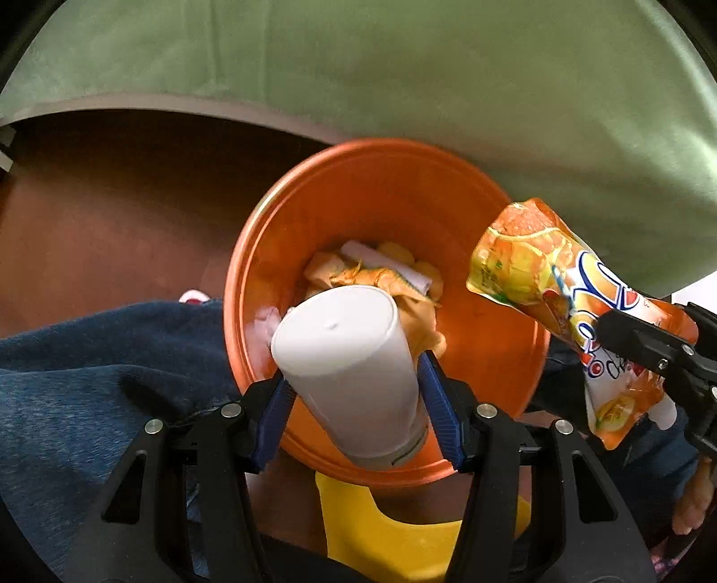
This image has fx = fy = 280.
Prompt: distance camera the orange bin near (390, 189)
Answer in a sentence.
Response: I'd estimate 20.8 cm.

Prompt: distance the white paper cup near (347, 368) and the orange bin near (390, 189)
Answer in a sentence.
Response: It comes to 16.8 cm.

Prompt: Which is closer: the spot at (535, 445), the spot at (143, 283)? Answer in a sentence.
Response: The closer one is the spot at (535, 445).

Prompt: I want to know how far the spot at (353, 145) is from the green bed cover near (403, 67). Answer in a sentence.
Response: It's about 5.9 cm.

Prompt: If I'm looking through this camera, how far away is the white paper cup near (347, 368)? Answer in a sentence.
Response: It's roughly 7.8 cm from the lens.

